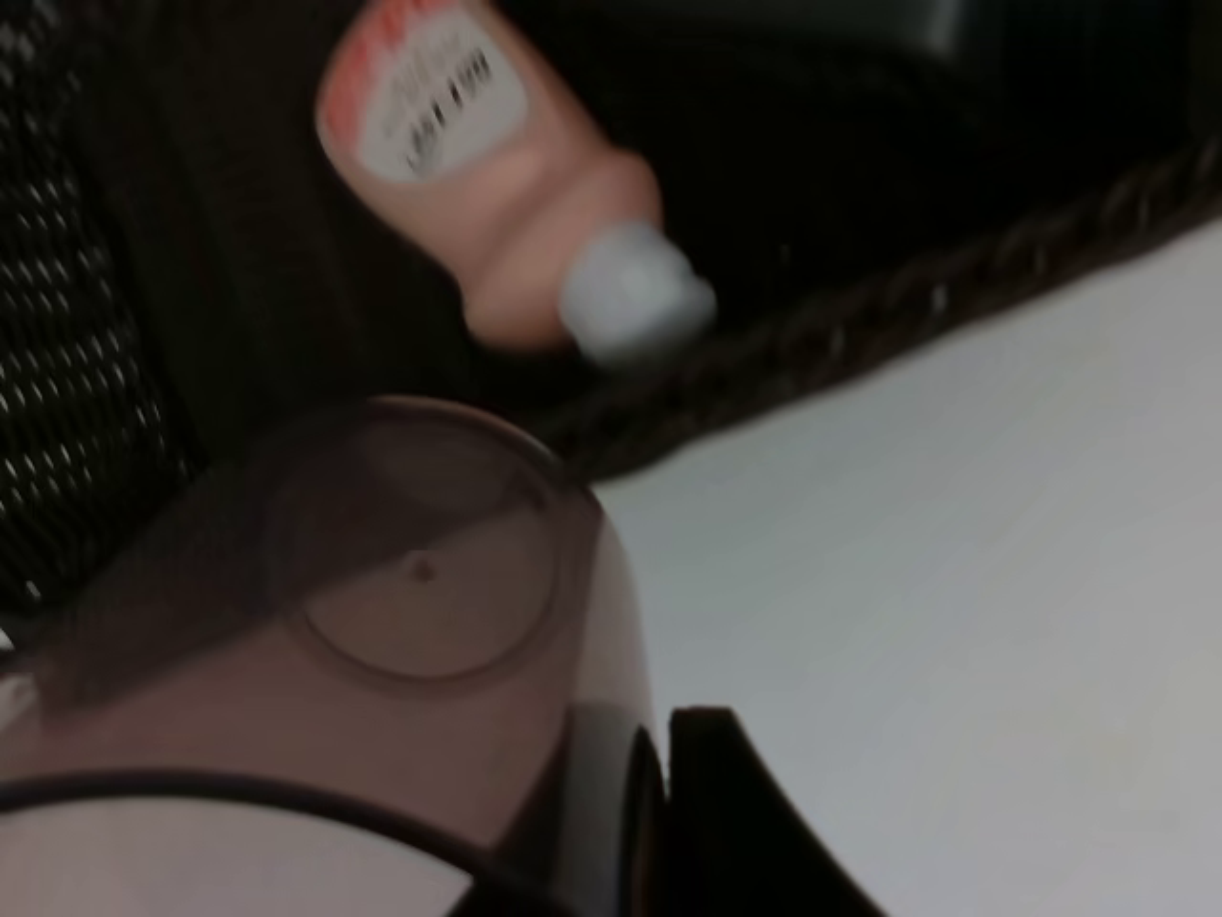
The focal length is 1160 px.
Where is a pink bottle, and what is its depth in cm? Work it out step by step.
Position in the image: (451, 128)
Edges: (432, 253), (591, 119)
Size in pixels = sqrt((591 - 432)**2 + (253 - 119)**2) = 208 px
Actual size ~ 4.7 cm
Depth = focal length * actual size / size in pixels = 1160 * 4.7 / 208 = 26.2 cm
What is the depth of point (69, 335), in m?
0.29
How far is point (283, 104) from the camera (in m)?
0.32
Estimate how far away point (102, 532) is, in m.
0.28
